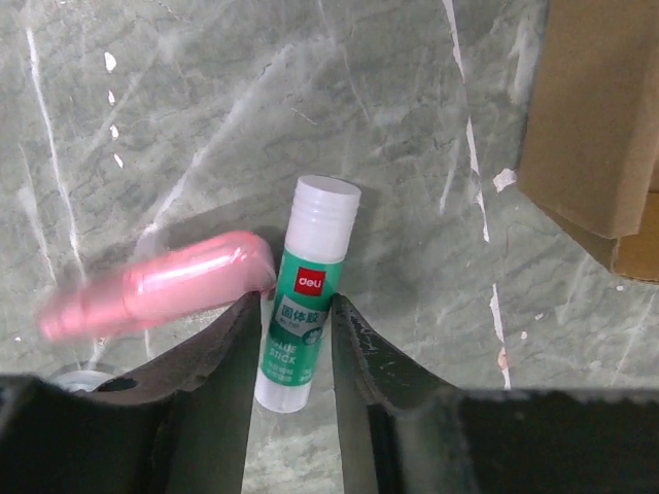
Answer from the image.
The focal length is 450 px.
(1) Which object has less sideways clearance from the picture's right border, the pink tube at column 195, row 280 or the green-and-white tube at column 325, row 196?
Solution: the green-and-white tube
(2) If the hand sits mid-frame, which side of it, right or left, has more room to spare because of the box at column 634, row 172?
Solution: left
(3) When swapping the pink tube at column 195, row 280 and the green-and-white tube at column 325, row 196, which object travels toward the right of the frame: the green-and-white tube at column 325, row 196 or the pink tube at column 195, row 280?
Solution: the pink tube
